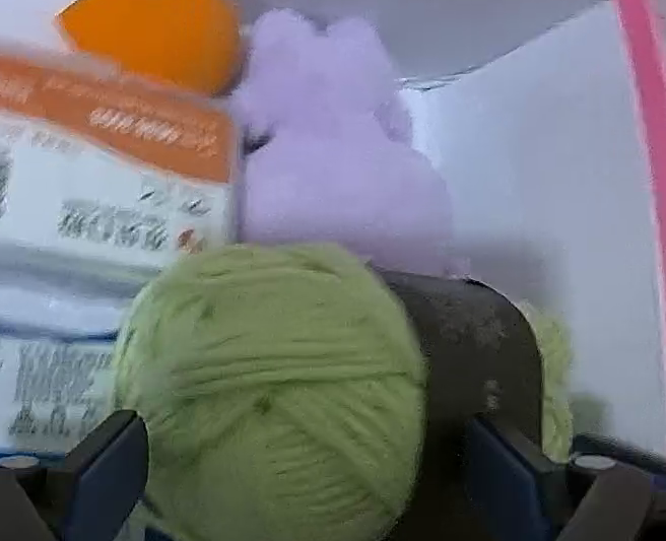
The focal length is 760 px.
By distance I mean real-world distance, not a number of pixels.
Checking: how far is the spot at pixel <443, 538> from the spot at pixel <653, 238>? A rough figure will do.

roughly 12 centimeters

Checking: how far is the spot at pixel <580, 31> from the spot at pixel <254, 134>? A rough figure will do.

roughly 12 centimeters

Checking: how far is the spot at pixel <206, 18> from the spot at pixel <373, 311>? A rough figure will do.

roughly 11 centimeters

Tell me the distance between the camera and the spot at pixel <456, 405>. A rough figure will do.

roughly 14 centimeters

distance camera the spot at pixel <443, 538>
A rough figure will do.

roughly 14 centimeters

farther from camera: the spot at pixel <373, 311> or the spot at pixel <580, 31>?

the spot at pixel <580, 31>

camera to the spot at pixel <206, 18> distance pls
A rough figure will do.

roughly 20 centimeters

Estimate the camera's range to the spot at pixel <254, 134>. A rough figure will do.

roughly 22 centimeters

